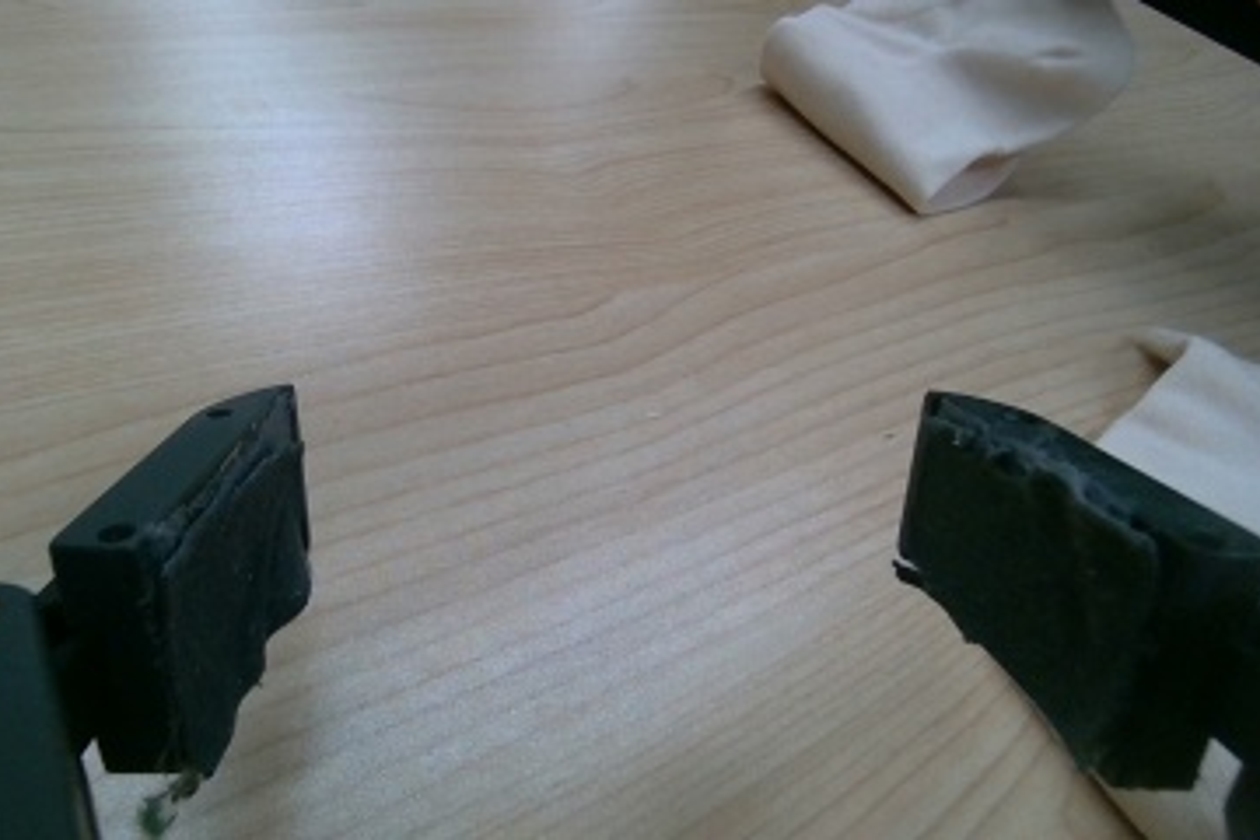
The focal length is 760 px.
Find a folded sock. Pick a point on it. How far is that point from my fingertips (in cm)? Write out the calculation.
Where the fingertips would meet: pixel (593, 470), depth ~ 11.4 cm
Folded sock: pixel (950, 82), depth ~ 25.8 cm
Ahead = object depth - fingertip depth = 25.8 - 11.4 = 14.4 cm
Right of the fingertips ~ 13.5 cm
Down from the fingertips ~ -12.3 cm
Total distance = sqrt(ahead**2 + right**2 + down**2) = sqrt(14.4**2 + 13.5**2 + (-12.3)**2) = 23.3 cm
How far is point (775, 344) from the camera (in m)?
0.182
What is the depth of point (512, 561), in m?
0.131
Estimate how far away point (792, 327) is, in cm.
18.8
